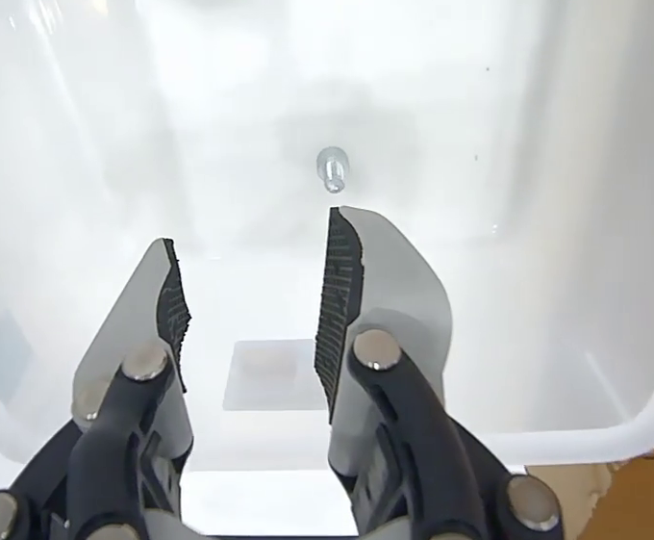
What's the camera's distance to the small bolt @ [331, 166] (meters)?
0.177 meters.
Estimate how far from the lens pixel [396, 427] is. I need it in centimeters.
7.7 centimeters.
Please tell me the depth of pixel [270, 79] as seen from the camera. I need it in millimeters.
164 millimeters.
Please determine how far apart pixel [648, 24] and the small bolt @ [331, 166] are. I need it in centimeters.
11.6 centimeters.
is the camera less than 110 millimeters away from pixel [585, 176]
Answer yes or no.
No.
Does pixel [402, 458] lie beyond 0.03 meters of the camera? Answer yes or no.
Yes.
